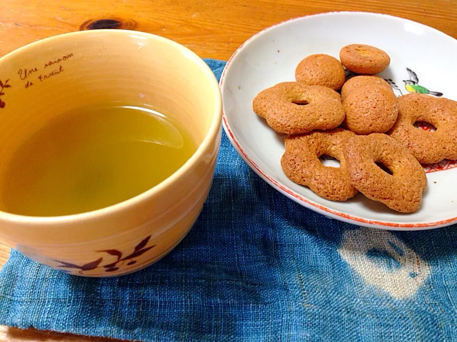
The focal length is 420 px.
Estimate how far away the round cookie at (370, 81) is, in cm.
21.2
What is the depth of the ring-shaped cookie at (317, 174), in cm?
18.3
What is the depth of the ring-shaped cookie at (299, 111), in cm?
19.2
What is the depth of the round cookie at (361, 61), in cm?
22.1
